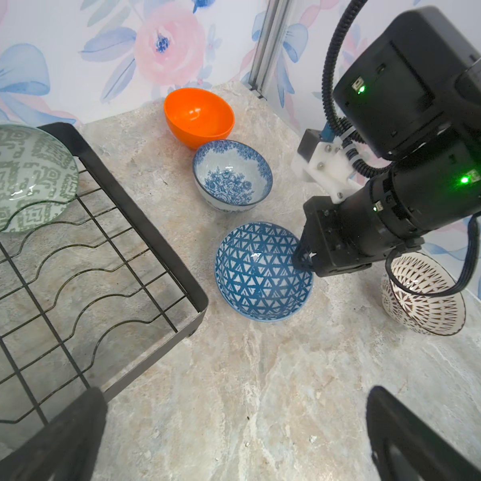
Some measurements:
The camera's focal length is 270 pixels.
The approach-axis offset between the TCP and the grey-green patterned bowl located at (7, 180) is 25.3cm.
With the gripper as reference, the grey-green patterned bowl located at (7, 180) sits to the left.
